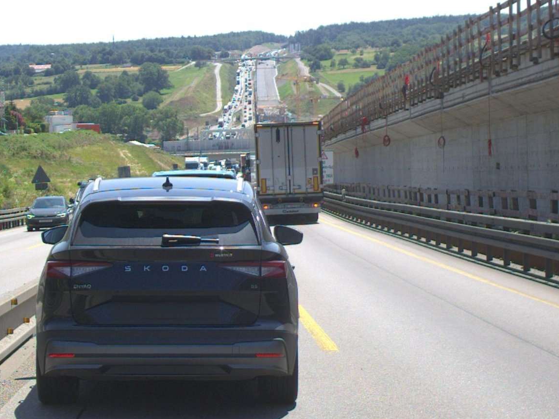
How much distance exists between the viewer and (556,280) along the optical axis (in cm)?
2709

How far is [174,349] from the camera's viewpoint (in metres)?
10.4

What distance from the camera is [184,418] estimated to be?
36.1ft

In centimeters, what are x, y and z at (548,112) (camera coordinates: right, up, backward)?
(742, 267, -4630)

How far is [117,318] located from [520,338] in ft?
25.0

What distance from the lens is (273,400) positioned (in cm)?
1124

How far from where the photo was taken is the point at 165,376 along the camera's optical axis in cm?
1059

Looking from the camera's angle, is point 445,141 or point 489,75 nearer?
point 489,75

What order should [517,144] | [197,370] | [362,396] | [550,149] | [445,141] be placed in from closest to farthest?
1. [197,370]
2. [362,396]
3. [550,149]
4. [517,144]
5. [445,141]

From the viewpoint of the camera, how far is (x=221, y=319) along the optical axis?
10562 millimetres

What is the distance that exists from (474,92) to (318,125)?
12.2 m

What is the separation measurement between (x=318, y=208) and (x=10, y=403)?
53.0 meters

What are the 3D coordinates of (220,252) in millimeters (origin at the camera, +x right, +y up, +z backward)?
(-371, -268, -10534)

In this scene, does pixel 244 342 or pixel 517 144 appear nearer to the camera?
pixel 244 342

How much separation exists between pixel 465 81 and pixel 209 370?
45053 mm

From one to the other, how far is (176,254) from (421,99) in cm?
5800

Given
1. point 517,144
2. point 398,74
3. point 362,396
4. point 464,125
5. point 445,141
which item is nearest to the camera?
point 362,396

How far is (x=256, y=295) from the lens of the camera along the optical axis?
10.6 meters

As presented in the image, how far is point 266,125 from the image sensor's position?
212 ft

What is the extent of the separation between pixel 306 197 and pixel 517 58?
68.9 ft

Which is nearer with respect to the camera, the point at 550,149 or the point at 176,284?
the point at 176,284

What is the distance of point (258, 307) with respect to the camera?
34.6 feet

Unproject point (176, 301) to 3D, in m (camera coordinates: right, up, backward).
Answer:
(-0.65, -0.57, -10.49)
